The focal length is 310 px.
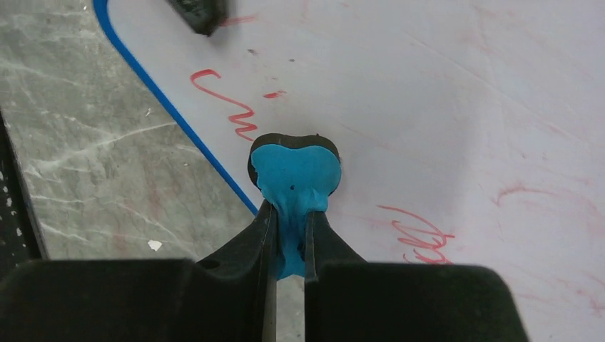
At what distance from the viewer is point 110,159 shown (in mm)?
224

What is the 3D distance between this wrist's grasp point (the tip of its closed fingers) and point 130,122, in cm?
15.2

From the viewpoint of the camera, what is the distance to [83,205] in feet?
0.740

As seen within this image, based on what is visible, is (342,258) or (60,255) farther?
(60,255)

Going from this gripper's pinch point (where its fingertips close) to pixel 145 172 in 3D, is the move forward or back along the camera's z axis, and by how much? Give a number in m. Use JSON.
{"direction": "forward", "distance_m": 0.081}

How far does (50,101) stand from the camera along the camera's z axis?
20.8 cm

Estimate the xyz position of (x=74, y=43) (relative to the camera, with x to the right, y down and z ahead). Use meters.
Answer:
(-0.156, -0.084, 0.205)

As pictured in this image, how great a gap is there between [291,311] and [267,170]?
203 millimetres

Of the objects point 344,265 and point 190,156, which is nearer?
point 344,265

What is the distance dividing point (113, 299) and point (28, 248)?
26.7cm

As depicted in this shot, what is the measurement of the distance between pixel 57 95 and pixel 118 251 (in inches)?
4.73

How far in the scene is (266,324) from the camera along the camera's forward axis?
0.086m

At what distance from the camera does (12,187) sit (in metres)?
0.213

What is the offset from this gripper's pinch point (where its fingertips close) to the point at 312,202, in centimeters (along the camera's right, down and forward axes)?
(0.8, -0.5, -2.3)

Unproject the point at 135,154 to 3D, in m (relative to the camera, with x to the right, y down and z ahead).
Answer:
(-0.127, -0.011, 0.226)

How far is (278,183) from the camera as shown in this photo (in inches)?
4.89

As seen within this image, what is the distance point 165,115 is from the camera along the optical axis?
226mm

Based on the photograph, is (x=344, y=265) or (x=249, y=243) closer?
(x=344, y=265)

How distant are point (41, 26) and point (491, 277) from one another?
0.275m

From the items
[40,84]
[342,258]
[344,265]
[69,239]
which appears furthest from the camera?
[69,239]

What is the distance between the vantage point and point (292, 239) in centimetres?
13.0

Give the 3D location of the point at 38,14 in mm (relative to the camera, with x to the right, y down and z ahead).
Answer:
(-174, -100, 198)

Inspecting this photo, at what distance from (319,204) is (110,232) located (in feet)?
0.631

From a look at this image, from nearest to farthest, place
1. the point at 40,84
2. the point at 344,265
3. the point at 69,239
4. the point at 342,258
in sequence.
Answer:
1. the point at 344,265
2. the point at 342,258
3. the point at 40,84
4. the point at 69,239

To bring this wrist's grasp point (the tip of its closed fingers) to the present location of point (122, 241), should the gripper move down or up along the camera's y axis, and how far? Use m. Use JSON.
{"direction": "down", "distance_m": 0.037}

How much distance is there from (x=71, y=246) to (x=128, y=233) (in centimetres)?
4.1

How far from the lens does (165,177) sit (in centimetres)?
23.4
